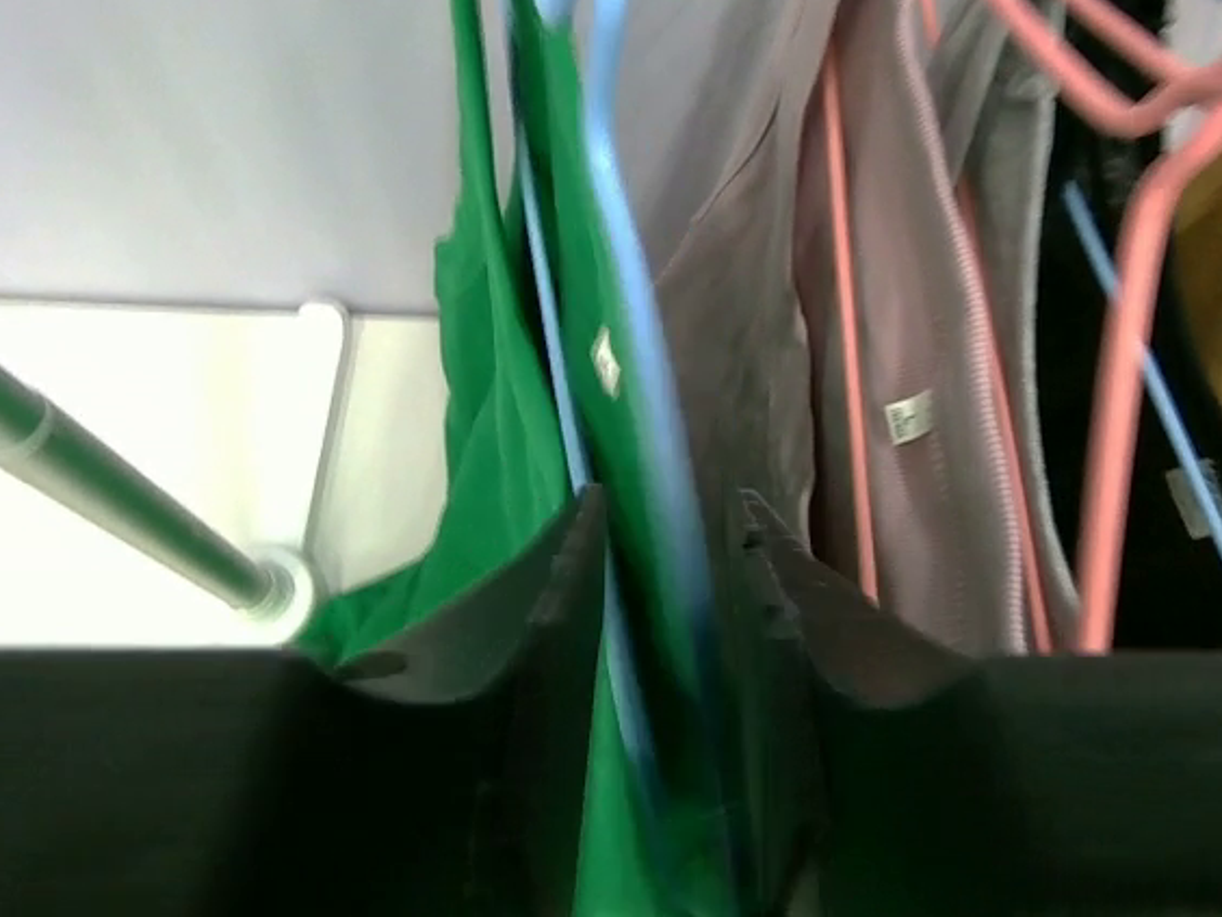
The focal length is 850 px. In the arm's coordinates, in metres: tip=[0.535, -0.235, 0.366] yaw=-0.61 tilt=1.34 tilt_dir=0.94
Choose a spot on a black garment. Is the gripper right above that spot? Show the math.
Black garment: at (1179, 603)
Where the gripper would land: (672, 514)
Gap right in the picture ~ 0.155 m
Gap up in the picture ~ 0.010 m (as if seen from straight overhead; perspective puts the point's pixel below the landing spot)
Picture right, in the arm's axes = (cos(yaw), sin(yaw)) = (cos(-0.61), sin(-0.61)) = (0.820, -0.573)
Picture up, in the arm's axes = (-sin(yaw), cos(yaw)) = (0.573, 0.820)
Move = gap right * picture right + gap up * picture up = 0.155 * (0.820, -0.573) + 0.010 * (0.573, 0.820) = (0.133, -0.081) m
Goal = tip + move = (0.535, -0.235) + (0.133, -0.081) = (0.668, -0.316) m
Distance to move = sqrt(0.133**2 + (-0.081)**2) = 0.156 m
Lined up (within 0.02 m)? 0.156 >= 0.02, so no
